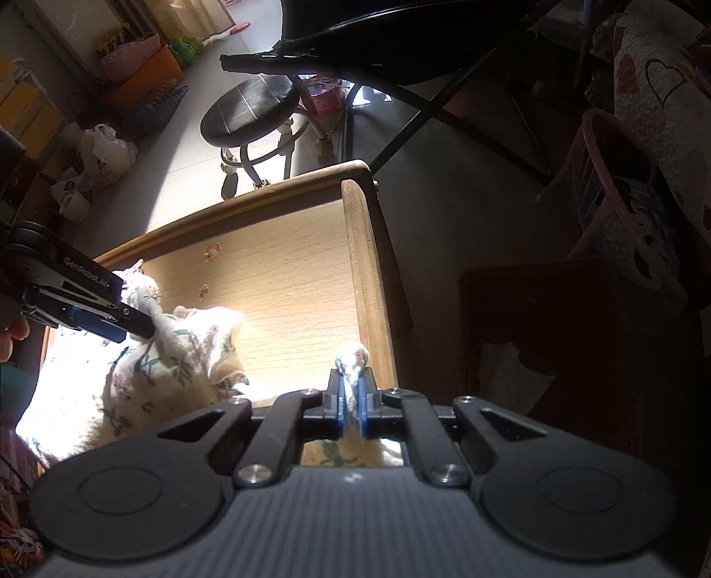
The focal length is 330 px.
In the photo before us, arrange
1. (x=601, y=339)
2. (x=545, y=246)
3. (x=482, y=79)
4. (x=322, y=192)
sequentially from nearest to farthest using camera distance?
(x=322, y=192)
(x=601, y=339)
(x=545, y=246)
(x=482, y=79)

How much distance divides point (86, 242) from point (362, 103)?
1398 mm

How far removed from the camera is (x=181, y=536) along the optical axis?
3.5 cm

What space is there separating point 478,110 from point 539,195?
387mm

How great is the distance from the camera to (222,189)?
101.5 cm

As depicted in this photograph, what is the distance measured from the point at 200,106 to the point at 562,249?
1.689 metres

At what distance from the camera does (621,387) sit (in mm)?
379

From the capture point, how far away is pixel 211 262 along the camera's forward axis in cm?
28.0

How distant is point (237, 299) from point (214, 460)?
0.686 feet

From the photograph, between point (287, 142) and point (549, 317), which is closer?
point (549, 317)

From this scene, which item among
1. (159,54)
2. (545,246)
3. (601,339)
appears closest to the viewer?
(601,339)

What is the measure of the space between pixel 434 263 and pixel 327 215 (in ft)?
1.646

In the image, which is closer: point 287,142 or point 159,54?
point 287,142

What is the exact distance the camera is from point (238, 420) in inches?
2.97

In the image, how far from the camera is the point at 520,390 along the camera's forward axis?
54.6 centimetres

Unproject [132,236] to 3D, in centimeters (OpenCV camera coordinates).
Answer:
(-86.7, -23.8, 108.2)

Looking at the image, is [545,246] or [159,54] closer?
[545,246]

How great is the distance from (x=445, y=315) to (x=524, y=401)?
0.797 ft

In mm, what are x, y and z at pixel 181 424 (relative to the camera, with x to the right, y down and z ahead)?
(-42, 31, 69)

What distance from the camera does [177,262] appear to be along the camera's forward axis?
29.3 cm

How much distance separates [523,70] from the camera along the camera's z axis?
796 millimetres

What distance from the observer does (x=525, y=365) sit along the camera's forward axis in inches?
22.14

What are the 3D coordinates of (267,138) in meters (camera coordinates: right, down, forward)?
(-0.302, -0.567, 1.062)
